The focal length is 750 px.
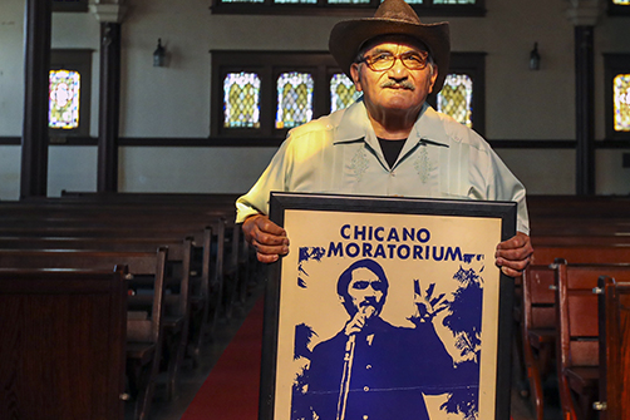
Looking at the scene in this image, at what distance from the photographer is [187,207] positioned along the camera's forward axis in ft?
23.7

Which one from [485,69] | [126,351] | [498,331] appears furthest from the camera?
[485,69]

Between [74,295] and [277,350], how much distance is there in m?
1.38

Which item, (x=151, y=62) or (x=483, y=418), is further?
(x=151, y=62)

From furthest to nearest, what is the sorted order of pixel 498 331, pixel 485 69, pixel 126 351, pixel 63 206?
pixel 485 69, pixel 63 206, pixel 126 351, pixel 498 331

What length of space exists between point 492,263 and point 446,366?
228 mm

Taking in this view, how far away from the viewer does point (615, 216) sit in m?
6.08

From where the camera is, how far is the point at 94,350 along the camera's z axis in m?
2.66

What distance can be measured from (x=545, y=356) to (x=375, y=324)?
1977 mm

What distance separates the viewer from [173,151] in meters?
12.1

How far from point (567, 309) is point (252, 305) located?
12.8 feet

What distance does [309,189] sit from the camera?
5.38ft

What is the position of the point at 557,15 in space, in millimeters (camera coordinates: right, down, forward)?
(3897, -3125, 11805)

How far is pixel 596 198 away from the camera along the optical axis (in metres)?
8.34

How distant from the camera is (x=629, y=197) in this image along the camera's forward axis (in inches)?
383

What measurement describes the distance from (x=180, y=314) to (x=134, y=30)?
30.6 feet

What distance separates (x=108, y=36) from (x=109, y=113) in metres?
1.17

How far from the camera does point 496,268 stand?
4.86 ft

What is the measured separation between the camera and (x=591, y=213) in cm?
636

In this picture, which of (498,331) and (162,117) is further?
(162,117)

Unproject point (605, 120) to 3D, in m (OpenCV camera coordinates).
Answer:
(4.63, -1.42, 11.64)

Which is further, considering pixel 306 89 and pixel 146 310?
pixel 306 89

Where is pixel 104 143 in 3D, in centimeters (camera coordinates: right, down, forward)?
(-322, -102, 1190)
